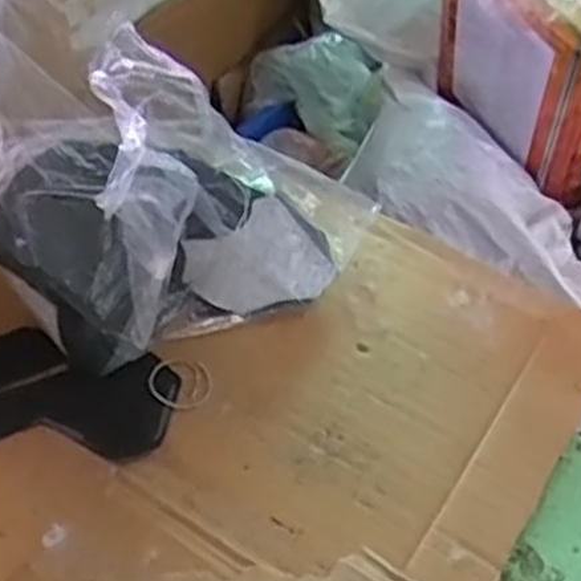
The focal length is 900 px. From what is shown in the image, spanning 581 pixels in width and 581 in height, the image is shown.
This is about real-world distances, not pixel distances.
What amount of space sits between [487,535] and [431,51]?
2.076 feet

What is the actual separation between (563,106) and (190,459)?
0.498 metres

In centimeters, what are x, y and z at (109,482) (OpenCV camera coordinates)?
(-12.8, 13.5, 64.0)

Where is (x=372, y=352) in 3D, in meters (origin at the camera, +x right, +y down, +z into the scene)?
(0.067, 0.051, 0.750)

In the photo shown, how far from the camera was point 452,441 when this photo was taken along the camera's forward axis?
2.286 ft

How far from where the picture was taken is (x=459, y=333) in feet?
2.520

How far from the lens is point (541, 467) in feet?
2.296

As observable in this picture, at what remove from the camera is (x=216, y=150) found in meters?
0.724

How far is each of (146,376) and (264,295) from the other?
118 millimetres

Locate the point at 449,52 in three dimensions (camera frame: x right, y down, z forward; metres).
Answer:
(0.178, -0.268, 1.006)

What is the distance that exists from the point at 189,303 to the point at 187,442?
121 millimetres

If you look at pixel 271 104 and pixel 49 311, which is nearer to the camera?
pixel 49 311

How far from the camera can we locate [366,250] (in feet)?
2.744

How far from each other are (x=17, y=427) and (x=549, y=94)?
56.6 cm

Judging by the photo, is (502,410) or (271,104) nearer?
(502,410)

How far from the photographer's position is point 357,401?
71.4cm

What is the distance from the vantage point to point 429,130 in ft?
3.299

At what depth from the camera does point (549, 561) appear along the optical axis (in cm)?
65.2

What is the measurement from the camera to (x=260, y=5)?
1.286 m

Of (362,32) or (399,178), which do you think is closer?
(399,178)

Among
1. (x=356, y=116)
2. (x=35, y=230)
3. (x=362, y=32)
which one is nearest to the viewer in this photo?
(x=35, y=230)

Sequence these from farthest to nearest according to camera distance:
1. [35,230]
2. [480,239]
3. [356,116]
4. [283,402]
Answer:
[356,116]
[480,239]
[283,402]
[35,230]

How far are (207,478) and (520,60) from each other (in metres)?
0.492
